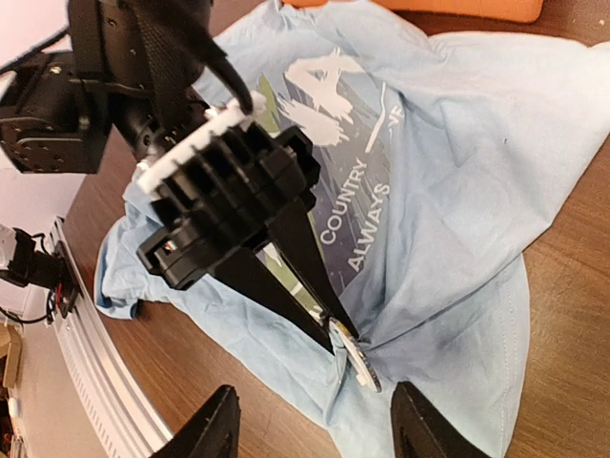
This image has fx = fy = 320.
Input: Estimate the camera's range to point (574, 164). In millimeters, please.
Output: The estimated depth of point (574, 164) from the camera is 157 millimeters.
Input: What distance separates point (291, 266) from the camera? In millimeters, please.
Output: From the look of it, point (291, 266) is 146 millimeters from the camera.
Input: how far apart point (252, 221) and point (416, 290)
In millimeters, please.
Output: The segment joining point (252, 221) and point (416, 290) has a length of 110 millimeters.
Input: 96 millimeters: is point (551, 24) farther than that from the camera? Return a boolean.
Output: true
Input: Is point (146, 295) nearer to the point the photo was taken from than point (252, 221)? Return a boolean.
Output: false
